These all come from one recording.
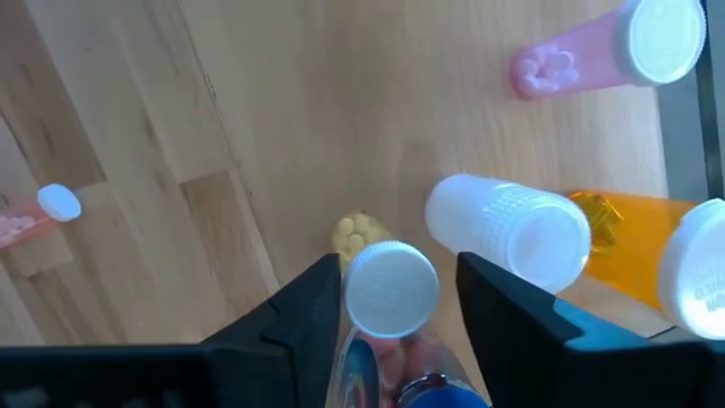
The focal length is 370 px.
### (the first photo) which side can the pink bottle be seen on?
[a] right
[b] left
b

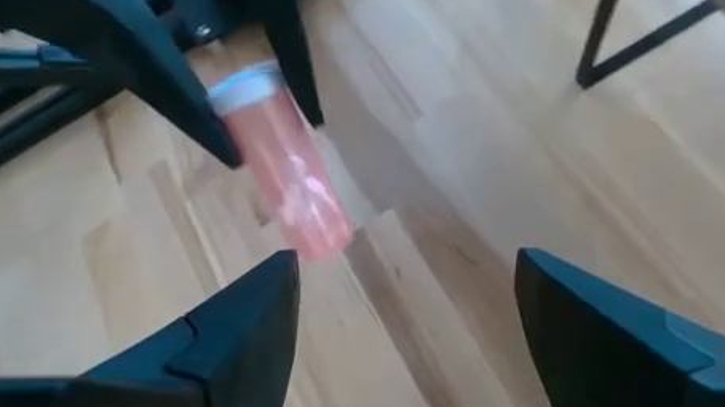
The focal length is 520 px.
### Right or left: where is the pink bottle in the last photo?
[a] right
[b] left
b

